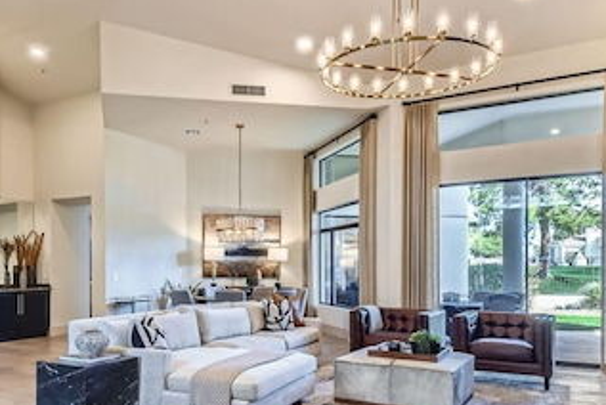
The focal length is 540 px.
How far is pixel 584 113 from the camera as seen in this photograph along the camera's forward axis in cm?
774

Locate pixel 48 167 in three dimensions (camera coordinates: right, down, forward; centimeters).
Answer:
(-462, -62, 955)

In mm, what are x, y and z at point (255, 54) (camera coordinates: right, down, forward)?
(-701, -1966, 7738)

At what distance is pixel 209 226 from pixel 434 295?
511cm

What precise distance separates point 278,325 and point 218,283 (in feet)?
13.8

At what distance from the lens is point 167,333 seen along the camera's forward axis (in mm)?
4999

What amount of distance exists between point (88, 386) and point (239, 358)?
1334mm

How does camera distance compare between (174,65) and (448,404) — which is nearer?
(448,404)

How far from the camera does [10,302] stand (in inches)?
338

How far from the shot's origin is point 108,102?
7392 millimetres

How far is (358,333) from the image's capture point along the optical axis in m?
7.03

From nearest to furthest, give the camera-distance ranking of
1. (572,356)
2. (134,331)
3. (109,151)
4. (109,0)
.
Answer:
(134,331), (109,0), (572,356), (109,151)

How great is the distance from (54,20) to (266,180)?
18.8 ft

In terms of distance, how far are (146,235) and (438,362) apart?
656cm

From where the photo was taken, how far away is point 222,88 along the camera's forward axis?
24.9ft

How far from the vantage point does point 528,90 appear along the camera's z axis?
7.89 m

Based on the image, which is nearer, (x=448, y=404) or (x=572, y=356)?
(x=448, y=404)

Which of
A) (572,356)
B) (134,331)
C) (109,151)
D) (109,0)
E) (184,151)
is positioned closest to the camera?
(134,331)

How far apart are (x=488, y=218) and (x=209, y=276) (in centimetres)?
566

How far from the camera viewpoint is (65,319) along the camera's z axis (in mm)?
9438

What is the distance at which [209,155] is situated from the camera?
11341 mm

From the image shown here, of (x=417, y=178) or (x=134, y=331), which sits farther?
(x=417, y=178)

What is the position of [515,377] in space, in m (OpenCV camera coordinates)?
(2.49, 2.12, 6.59)
